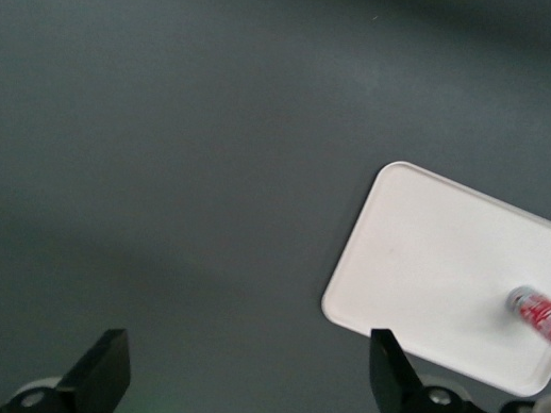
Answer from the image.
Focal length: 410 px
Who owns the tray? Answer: I can't tell from the photo who owns it.
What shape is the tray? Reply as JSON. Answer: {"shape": "rectangle with rounded corners"}
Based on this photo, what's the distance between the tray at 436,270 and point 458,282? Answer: Approx. 39 mm
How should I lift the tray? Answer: Keep it level, gripping its rim.
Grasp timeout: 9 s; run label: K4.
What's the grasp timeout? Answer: 9 s
